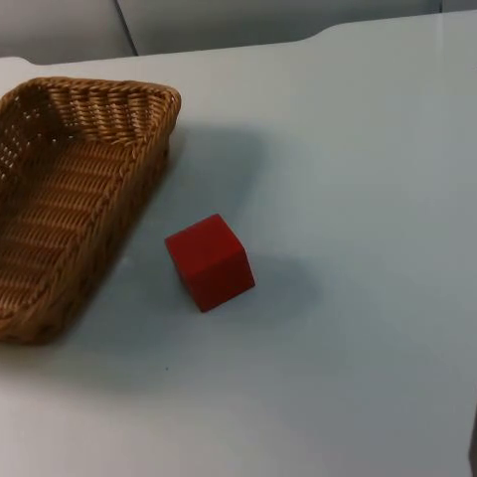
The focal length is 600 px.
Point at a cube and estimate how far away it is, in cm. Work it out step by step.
Pixel: (209, 257)
Endpoints: (193, 225), (230, 298)
Apparent size = sqrt((230 - 193)^2 + (298 - 225)^2) = 82 px
Real size ≈ 6.7 cm
Depth = focal length * real size / apparent size = 600 * 6.7 / 82 = 49.0 cm
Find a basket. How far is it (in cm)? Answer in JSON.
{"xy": [70, 151], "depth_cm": 64.6}
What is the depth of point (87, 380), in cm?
46.8
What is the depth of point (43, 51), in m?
0.85
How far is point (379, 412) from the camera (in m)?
0.42
